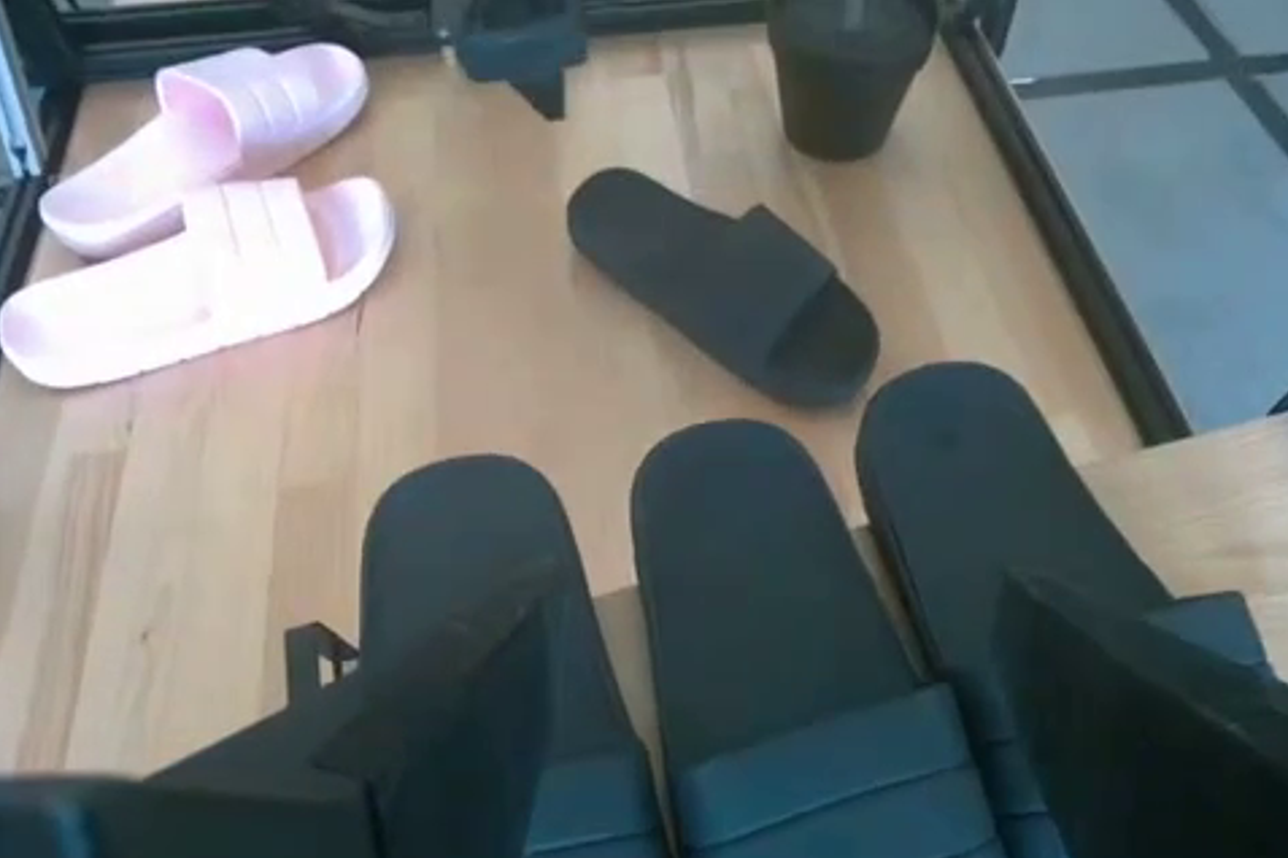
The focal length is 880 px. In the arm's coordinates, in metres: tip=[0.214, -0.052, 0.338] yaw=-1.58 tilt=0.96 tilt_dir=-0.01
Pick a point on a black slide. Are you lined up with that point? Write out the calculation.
Black slide: at (833, 818)
Where the gripper would land, going straight down: (752, 831)
Error right in the picture ~ 0.019 m
Error up in the picture ~ 0.003 m
Picture right, in the arm's axes = (cos(yaw), sin(yaw)) = (cos(-1.58), sin(-1.58)) = (-0.009, -1.000)
Picture up, in the arm's axes = (-sin(yaw), cos(yaw)) = (1.000, -0.009)
Move = error right * picture right + error up * picture up = 0.019 * (-0.009, -1.000) + 0.003 * (1.000, -0.009) = (0.003, -0.019) m
Target = tip + move = (0.214, -0.052) + (0.003, -0.019) = (0.217, -0.071) m
Distance to move = sqrt(0.003**2 + (-0.019)**2) = 0.019 m
Lined up (within 0.02 m)? 0.019 < 0.02, so yes
